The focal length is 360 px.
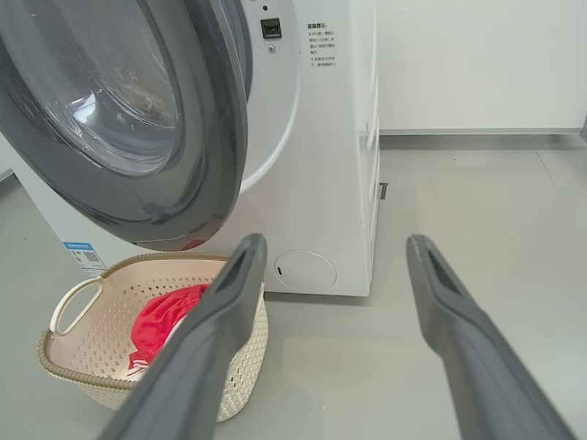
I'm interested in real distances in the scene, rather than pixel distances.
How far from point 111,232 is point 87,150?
122 mm

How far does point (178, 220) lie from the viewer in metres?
0.43

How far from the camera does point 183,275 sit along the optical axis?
0.63 meters

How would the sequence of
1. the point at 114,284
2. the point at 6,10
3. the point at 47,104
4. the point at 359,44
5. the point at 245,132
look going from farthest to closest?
the point at 114,284
the point at 47,104
the point at 6,10
the point at 359,44
the point at 245,132

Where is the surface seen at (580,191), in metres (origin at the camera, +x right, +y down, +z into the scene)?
(0.708, -0.072, 0.835)

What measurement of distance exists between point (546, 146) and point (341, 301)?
33.42 inches

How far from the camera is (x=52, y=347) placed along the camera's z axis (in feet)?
1.60

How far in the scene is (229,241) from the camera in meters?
0.61

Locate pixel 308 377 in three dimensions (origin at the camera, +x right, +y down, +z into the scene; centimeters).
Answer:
(2.1, 24.6, 55.6)

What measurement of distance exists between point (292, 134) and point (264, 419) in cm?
40.5

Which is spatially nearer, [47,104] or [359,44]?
[359,44]

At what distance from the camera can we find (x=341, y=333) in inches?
24.13

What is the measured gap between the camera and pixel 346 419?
0.49m

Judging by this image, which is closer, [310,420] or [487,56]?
[310,420]

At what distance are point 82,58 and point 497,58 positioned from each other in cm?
90.2

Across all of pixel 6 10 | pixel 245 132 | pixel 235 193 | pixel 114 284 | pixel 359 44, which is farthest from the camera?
pixel 114 284

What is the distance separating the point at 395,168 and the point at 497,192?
28.9 centimetres

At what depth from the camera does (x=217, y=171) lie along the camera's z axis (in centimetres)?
35.2

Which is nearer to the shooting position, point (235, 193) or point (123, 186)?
point (235, 193)

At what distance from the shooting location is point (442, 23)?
34.26 inches

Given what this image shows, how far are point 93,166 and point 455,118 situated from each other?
903 mm

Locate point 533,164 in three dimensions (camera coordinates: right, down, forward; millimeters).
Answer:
(669, -160, 965)

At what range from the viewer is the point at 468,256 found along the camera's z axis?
2.362 ft
